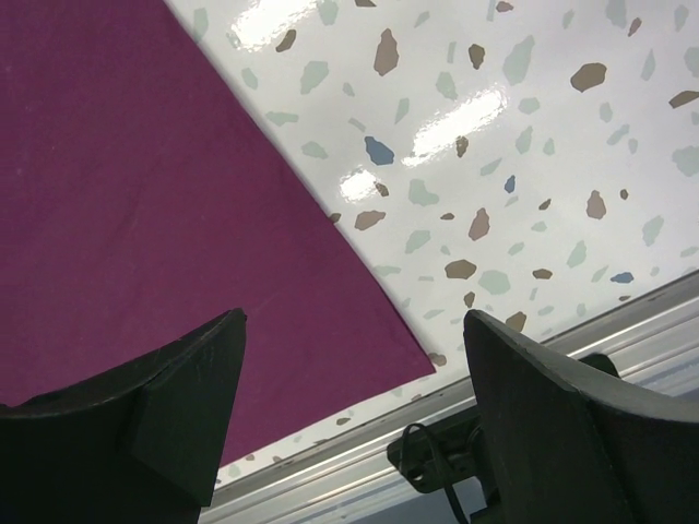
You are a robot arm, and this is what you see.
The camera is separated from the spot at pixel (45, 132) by 9.7 in.
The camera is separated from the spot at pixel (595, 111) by 9.7 in.
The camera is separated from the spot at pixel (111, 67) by 9.1 in.
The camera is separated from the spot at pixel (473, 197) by 10.7 in.
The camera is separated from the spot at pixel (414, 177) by 10.4 in.
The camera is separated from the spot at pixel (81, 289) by 11.8 in.
